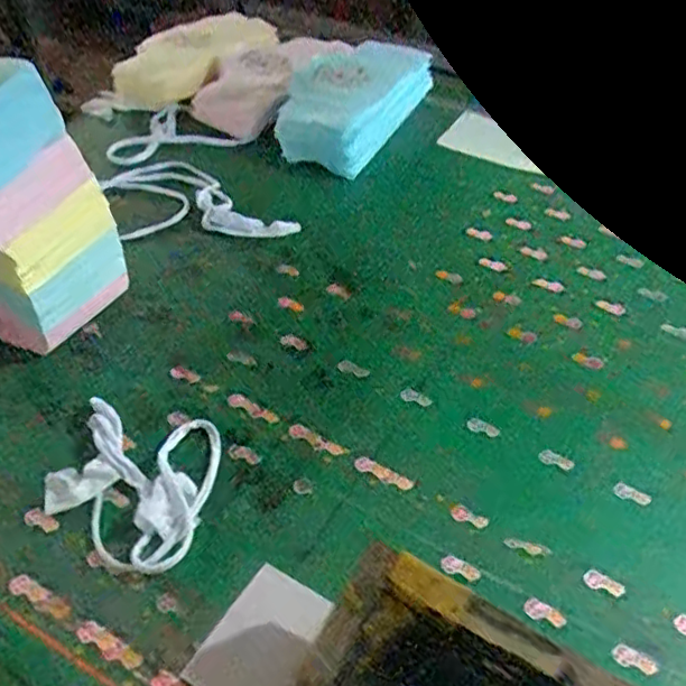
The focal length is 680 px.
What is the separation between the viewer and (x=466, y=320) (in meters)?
0.816

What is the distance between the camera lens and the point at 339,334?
2.634ft

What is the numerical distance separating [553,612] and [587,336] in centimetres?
35.3

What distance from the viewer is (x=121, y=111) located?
118.0 cm

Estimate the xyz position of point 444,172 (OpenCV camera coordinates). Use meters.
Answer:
(0.159, -0.268, 1.057)

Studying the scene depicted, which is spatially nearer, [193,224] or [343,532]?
[343,532]

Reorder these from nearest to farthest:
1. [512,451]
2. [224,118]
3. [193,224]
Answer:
[512,451] < [193,224] < [224,118]

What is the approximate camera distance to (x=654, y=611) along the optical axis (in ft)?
1.882

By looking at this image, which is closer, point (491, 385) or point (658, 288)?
point (491, 385)

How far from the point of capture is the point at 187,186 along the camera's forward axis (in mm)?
990

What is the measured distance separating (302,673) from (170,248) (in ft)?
1.957

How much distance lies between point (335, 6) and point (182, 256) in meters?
0.812

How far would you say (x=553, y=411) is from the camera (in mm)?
730

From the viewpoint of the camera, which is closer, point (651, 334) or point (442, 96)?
point (651, 334)

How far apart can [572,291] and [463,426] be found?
273 mm

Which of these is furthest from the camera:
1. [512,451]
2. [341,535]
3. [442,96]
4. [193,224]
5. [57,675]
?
[442,96]

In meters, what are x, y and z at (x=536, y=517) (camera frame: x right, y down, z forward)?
(0.182, 0.164, 0.635)

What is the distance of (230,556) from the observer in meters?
0.599

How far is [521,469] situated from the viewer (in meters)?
0.675

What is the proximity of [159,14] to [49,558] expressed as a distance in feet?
4.334

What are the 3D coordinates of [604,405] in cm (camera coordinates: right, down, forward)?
(28.5, 6.8, 73.4)

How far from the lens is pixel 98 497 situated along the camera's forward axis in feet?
2.050

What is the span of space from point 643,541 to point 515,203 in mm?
549
